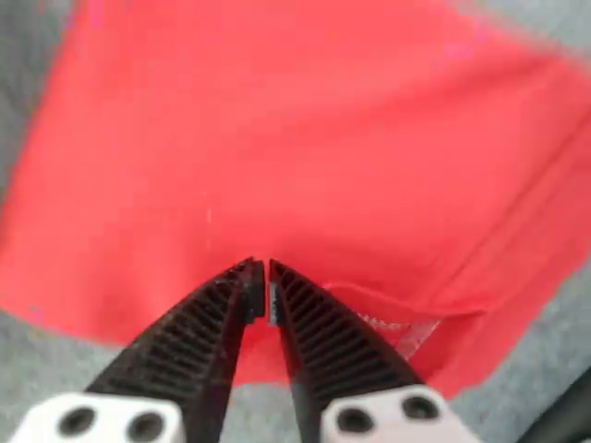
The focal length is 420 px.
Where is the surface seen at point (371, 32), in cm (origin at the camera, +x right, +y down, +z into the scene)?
(2.8, -6.3, 14.5)

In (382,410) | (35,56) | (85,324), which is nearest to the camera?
(382,410)

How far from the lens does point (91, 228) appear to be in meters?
0.158

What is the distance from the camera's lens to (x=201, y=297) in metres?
0.112

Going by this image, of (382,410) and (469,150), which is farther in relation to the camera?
(469,150)

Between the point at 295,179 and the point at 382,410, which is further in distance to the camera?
the point at 295,179

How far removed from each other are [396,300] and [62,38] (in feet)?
0.504

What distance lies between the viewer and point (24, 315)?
0.542ft

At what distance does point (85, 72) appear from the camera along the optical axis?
14.5cm

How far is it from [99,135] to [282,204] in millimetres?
70

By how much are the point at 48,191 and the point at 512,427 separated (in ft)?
0.701

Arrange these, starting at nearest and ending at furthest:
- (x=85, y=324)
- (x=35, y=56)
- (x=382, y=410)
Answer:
(x=382, y=410) < (x=35, y=56) < (x=85, y=324)

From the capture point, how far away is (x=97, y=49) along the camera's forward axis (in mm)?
144

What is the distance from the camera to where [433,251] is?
163 millimetres

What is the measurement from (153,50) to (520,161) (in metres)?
0.137

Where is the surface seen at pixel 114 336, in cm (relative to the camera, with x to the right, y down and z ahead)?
(-7.1, 4.8, 16.8)

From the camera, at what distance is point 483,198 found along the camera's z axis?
0.522 ft

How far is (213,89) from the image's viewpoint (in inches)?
5.81

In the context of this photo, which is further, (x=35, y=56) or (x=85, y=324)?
(x=85, y=324)

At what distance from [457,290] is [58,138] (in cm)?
16.0

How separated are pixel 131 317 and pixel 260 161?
8.1 cm

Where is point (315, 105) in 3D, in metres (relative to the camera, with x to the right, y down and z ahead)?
(0.009, -0.039, 0.148)

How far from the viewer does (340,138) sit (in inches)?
5.99
